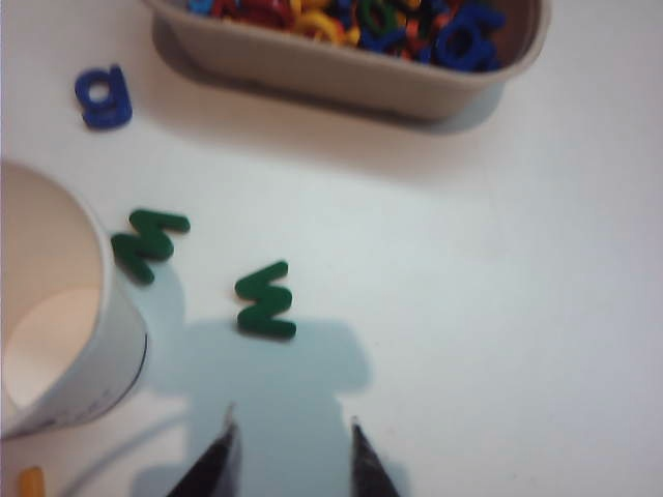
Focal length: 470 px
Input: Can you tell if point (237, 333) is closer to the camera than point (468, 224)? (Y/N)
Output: Y
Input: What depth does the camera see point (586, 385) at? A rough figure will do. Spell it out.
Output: twenty centimetres
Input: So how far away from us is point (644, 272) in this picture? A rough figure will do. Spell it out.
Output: twenty-three centimetres
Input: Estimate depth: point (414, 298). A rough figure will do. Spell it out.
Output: twenty-one centimetres
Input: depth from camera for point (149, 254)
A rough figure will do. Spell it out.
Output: twenty centimetres
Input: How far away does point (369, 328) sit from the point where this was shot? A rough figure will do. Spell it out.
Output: twenty centimetres
